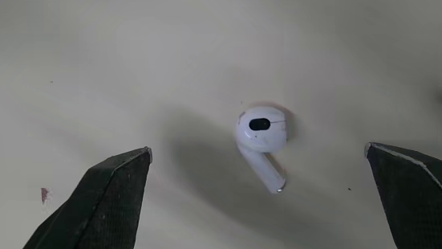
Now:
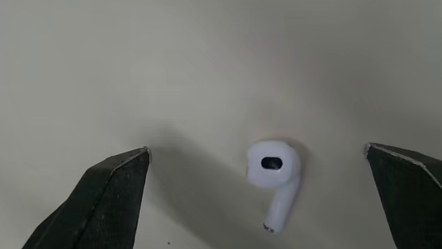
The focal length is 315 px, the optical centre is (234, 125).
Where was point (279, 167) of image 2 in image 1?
moved
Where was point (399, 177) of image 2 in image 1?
on the gripper
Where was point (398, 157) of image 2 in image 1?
on the gripper
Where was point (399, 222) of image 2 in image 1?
on the gripper
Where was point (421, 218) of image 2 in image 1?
on the gripper
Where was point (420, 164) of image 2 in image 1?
on the gripper
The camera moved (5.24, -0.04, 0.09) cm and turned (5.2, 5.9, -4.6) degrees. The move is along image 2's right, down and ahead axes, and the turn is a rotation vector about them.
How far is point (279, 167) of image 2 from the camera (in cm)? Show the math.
Same point in image 1: it moved, so can't triangulate
Depth ≈ 10.0 cm
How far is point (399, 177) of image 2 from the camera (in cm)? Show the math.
Same point in image 1: it moves with the camera, so can't triangulate
Depth ≈ 8.2 cm
